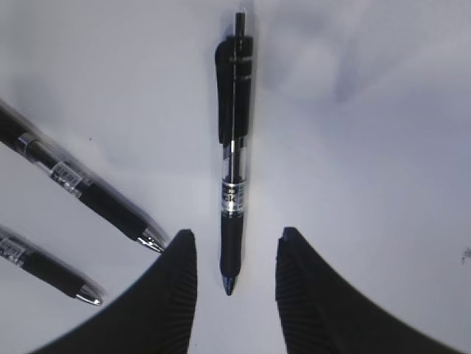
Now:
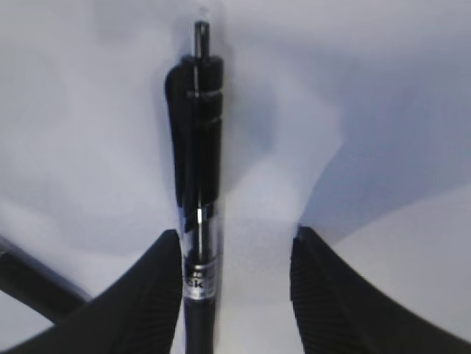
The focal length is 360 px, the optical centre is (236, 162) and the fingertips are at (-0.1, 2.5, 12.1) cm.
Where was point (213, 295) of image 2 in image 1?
[242, 210]
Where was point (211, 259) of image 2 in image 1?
[241, 181]
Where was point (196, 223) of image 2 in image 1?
[230, 153]
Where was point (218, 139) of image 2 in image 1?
[248, 91]
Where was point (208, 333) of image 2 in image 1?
[238, 243]
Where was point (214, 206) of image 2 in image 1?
[244, 139]
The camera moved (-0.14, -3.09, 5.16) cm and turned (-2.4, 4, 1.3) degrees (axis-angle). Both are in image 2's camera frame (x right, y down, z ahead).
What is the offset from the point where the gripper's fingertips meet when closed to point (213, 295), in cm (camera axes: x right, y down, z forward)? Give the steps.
In image 1: (242, 210)
Lens distortion: small
With the camera's turn undone = (242, 210) rotated by (2.4, -4, -1.3) degrees = (218, 195)
Shift in y = 195 - 295 = -100 px
Pixels from centre = 195 - 162 = 33 px
Depth = (focal length * move down - pixels from centre * move ahead) / shift = (360 * (-3.09) - 33 * 5.16) / (-100) = (-1112.4 - 170.28) / (-100) = -1282.68 / (-100) = 12.8 cm
Right of the camera = (x - centre x) * depth / focal length = (213 - 236) * 12.8 / 360 = -0.8 cm
Down from the camera = (y - centre y) * depth / focal length = (295 - 162) * 12.8 / 360 = 4.7 cm
From the fingertips = (right, down, depth) - fingertips = (-0.8, 4.7, 12.8) - (-0.1, 2.5, 12.1) = (-0.7, 2.2, 0.7) cm
Between the fingers? no
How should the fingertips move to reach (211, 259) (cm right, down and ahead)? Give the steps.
In image 1: (241, 181)
Lens distortion: small
With the camera's turn undone = (241, 181) rotated by (2.4, -4, -1.3) degrees = (216, 166)
Shift in y = 166 - 259 = -93 px
Pixels from centre = 166 - 162 = 4 px
Depth = (focal length * move down - pixels from centre * move ahead) / shift = (360 * (-3.09) - 4 * 5.16) / (-93) = (-1112.4 - 20.64) / (-93) = -1133.04 / (-93) = 12.2 cm
Right of the camera = (x - centre x) * depth / focal length = (211 - 236) * 12.2 / 360 = -0.8 cm
Down from the camera = (y - centre y) * depth / focal length = (259 - 162) * 12.2 / 360 = 3.3 cm
From the fingertips = (right, down, depth) - fingertips = (-0.8, 3.3, 12.2) - (-0.1, 2.5, 12.1) = (-0.7, 0.8, 0.1) cm
Between the fingers? yes
